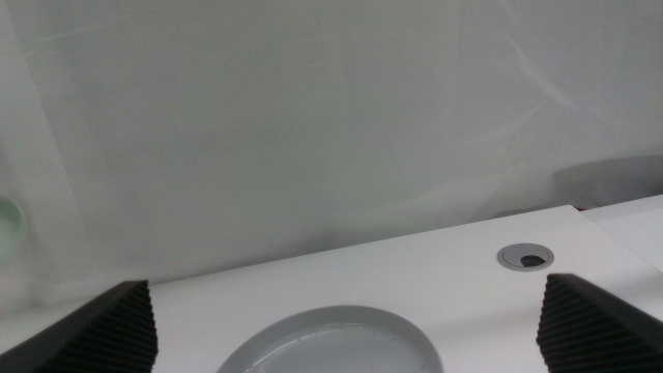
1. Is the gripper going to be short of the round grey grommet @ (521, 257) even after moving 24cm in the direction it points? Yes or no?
yes
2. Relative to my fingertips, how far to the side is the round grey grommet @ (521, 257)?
20.0cm right
